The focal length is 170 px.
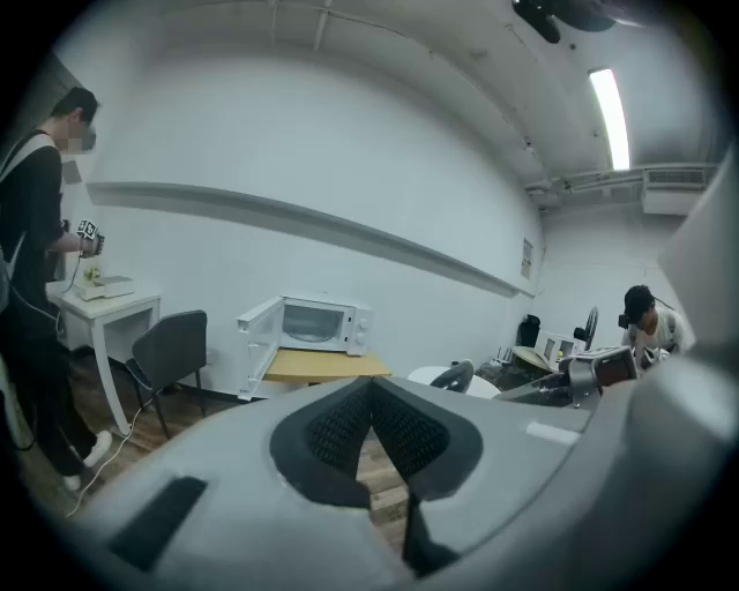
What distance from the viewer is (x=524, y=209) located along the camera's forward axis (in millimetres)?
1979

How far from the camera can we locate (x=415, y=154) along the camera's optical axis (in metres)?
1.162

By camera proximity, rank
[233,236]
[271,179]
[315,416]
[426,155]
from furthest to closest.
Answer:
1. [426,155]
2. [233,236]
3. [271,179]
4. [315,416]

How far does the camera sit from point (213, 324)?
94.2 cm

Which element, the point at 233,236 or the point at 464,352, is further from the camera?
the point at 464,352

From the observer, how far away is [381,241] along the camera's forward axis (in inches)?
51.97

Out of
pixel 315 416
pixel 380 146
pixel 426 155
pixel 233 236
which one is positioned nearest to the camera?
pixel 315 416

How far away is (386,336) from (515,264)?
6.713 ft

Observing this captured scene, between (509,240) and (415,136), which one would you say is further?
(509,240)

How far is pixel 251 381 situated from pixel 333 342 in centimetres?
48.3

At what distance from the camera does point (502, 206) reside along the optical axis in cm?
170.8

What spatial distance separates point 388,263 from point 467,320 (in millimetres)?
1218

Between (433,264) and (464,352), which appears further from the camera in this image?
(464,352)

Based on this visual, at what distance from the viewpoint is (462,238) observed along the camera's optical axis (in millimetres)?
1463

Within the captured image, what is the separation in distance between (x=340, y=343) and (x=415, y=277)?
36.17 inches

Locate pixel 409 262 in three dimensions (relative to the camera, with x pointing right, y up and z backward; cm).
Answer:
(32.5, 26.2, -144.1)

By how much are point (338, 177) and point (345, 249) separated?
49.3cm

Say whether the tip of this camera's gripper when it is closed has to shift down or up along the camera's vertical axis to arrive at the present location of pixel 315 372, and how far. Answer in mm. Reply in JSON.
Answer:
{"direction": "down", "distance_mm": 268}

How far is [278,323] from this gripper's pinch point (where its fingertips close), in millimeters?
720

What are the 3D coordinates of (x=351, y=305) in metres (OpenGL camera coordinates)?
(-0.094, -0.057, -0.839)

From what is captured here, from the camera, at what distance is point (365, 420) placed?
97 mm

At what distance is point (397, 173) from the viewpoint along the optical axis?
113.0cm

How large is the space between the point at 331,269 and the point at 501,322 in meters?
2.510

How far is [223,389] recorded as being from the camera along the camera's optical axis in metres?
1.001

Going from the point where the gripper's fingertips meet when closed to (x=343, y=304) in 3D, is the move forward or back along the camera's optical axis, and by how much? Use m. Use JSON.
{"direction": "forward", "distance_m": 0.716}

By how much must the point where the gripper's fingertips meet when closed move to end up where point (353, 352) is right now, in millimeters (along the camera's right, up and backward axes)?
(-94, -245, -740)

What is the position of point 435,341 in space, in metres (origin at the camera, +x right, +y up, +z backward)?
(0.669, -0.492, -1.703)
